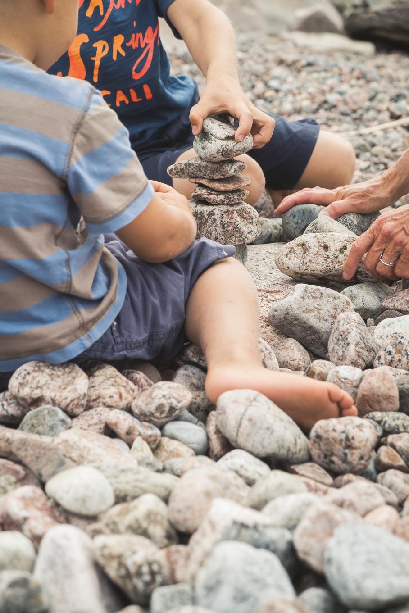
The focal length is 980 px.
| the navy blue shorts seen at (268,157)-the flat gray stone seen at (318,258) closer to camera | The flat gray stone |
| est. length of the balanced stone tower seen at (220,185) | 7 inches |
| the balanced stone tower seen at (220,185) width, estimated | 4 inches |
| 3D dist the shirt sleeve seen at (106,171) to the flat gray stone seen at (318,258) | 14 inches |
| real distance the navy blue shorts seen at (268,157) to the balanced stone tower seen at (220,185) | 10 inches |
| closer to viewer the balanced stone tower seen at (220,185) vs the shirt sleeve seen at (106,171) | The shirt sleeve |
